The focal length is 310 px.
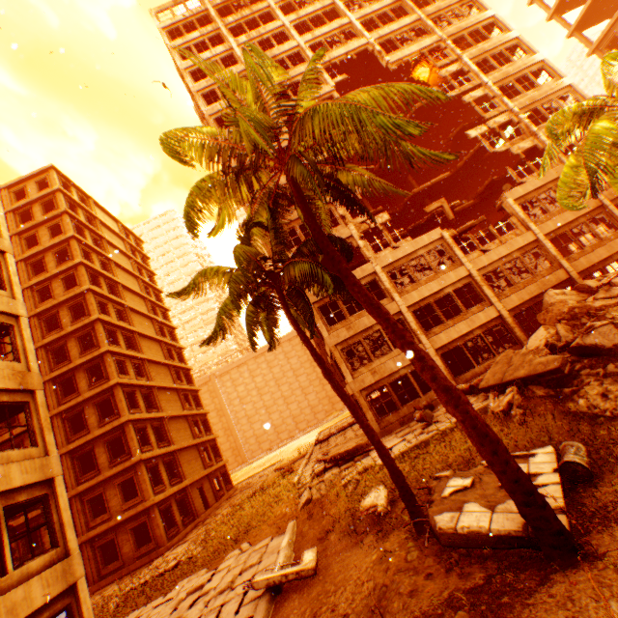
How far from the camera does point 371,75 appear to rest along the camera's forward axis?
2898cm

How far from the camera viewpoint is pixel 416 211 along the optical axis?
30.7 m

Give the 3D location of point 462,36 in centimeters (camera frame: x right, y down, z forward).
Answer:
(1256, -2239, 2536)

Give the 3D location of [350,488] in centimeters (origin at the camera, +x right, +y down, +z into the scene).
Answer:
(161, 702, 1210)

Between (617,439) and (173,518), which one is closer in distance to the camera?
(617,439)

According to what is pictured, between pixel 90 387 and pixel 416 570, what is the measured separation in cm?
2707

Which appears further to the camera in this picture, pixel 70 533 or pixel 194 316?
pixel 194 316

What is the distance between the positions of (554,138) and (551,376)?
7850 millimetres

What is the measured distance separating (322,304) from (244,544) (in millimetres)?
12812

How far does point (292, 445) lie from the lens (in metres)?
44.2

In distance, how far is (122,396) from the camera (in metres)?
24.3

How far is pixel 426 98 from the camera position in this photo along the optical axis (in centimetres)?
764

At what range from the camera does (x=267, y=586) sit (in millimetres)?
8555

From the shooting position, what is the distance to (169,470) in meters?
27.0

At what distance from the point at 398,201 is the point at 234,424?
50.3m

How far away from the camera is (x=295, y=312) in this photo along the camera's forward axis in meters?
9.77

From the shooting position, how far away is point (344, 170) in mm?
10031

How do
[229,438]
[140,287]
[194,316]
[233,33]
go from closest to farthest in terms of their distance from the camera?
[233,33] < [140,287] < [229,438] < [194,316]

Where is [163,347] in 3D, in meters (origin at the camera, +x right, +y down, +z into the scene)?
(-16.67, 4.37, 35.44)

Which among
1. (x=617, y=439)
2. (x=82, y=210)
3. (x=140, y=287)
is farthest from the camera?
(x=140, y=287)

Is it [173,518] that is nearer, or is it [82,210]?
[173,518]

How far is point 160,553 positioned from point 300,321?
21602 mm

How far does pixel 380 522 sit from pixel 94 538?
23.2m
